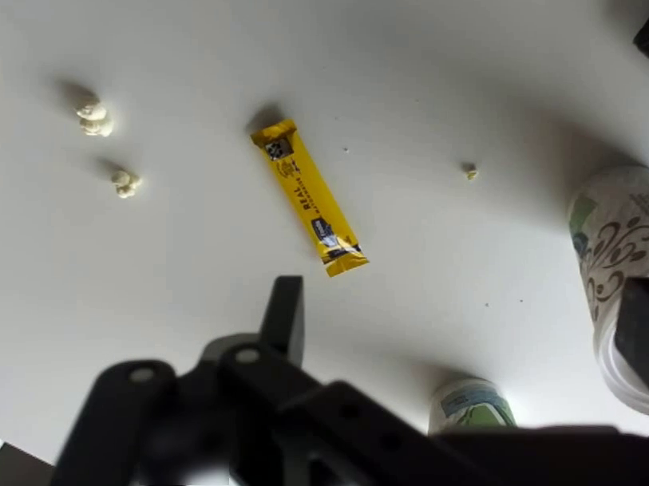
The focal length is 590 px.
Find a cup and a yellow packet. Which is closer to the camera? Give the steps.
Cup: pixel (644, 233), depth ≈ 26.9 cm
Yellow packet: pixel (278, 141), depth ≈ 33.8 cm
Compare the depths: 26.9 < 33.8
Answer: cup
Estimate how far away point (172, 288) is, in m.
0.411
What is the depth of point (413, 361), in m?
0.431
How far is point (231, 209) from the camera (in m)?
0.374
